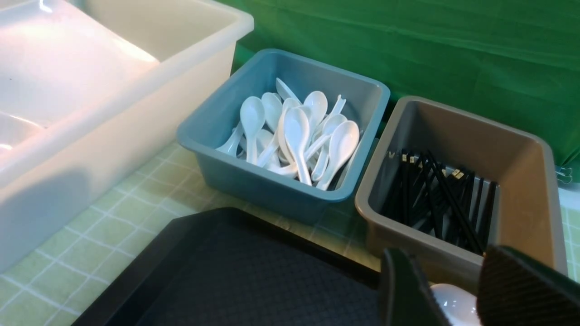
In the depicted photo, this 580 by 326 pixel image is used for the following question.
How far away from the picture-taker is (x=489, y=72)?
1.873ft

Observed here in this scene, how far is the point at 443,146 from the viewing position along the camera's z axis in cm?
62.6

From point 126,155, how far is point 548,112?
1.840ft

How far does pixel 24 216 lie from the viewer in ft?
1.299

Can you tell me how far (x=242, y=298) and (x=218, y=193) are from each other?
159 millimetres

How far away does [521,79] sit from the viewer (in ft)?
1.839

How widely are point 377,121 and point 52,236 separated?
41.8cm

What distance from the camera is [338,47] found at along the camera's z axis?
638mm

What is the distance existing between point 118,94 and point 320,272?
284 mm

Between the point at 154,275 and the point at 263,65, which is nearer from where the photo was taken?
the point at 154,275

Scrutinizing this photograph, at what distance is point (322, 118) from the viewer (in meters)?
0.619

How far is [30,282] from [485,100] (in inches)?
24.16

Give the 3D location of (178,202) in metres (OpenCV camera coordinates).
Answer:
(-0.152, 0.040, 0.523)

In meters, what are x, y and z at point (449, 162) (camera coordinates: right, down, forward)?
(0.235, -0.013, 0.639)

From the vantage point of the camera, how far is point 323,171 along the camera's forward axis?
540mm

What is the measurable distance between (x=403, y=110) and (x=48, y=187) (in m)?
0.451

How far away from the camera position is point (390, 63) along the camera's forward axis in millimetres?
620

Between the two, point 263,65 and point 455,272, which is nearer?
point 455,272

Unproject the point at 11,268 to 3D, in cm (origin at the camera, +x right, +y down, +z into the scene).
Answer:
(-29.8, 10.2, 42.9)

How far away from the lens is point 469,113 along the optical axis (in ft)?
1.933
